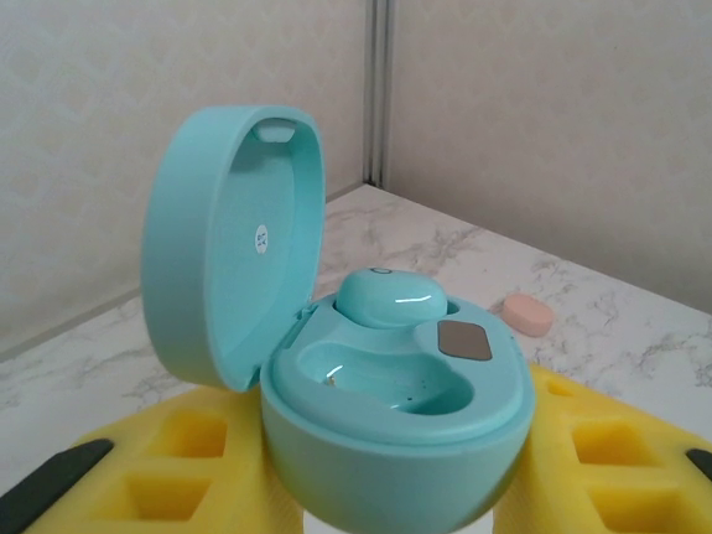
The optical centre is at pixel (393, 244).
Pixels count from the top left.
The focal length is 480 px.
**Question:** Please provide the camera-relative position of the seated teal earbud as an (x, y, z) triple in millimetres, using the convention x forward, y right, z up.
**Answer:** 86, -3, -10

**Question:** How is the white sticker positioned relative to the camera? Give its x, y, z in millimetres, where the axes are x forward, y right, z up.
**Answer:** 89, -24, 1

